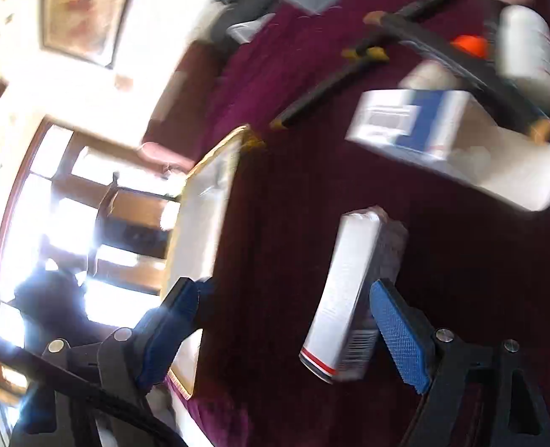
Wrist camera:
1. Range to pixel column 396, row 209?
That's 13.9 centimetres.
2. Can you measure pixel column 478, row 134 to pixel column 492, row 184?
It's about 2.0 centimetres.
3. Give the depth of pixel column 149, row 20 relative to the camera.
Its depth is about 132.9 centimetres.
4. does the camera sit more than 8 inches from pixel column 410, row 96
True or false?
False
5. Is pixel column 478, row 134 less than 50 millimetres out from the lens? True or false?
False
